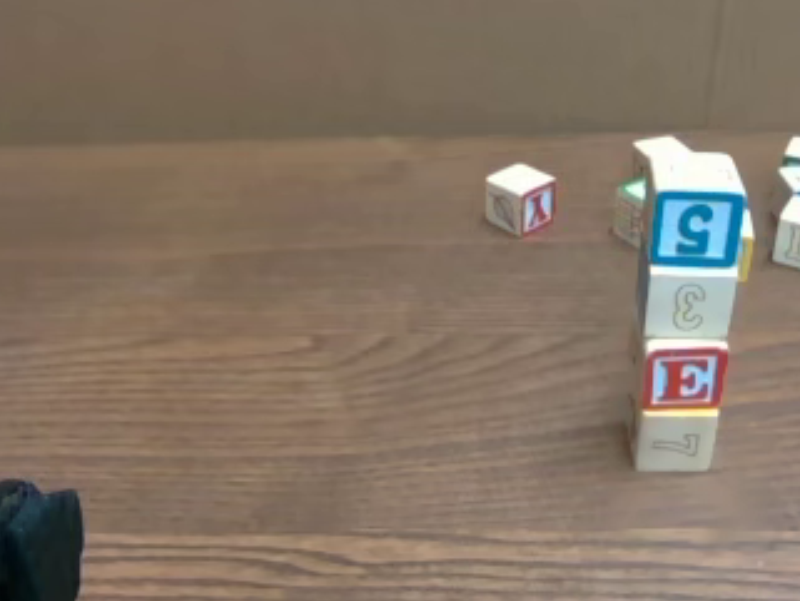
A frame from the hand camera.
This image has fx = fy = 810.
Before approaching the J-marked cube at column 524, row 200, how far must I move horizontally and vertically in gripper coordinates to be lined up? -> right by 1.6 inches, down by 4.4 inches
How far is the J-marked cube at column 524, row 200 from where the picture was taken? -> 18.5 inches
